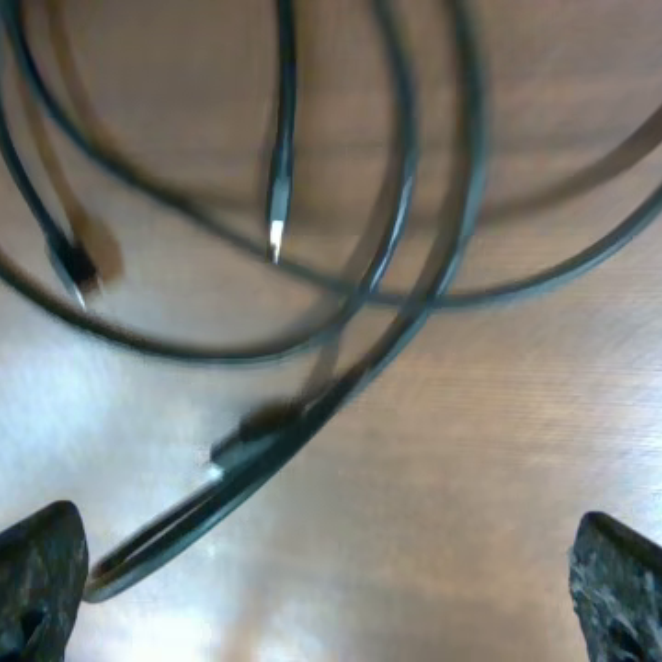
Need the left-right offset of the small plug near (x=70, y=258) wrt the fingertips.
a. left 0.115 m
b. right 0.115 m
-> a
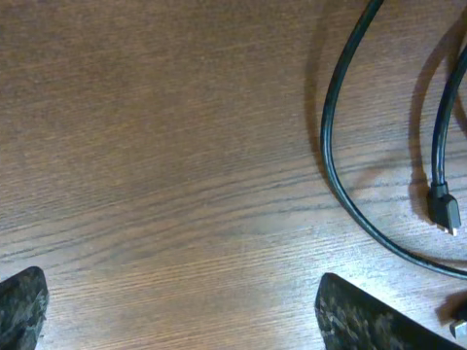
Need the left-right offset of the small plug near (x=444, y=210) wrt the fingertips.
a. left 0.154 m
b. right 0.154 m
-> b
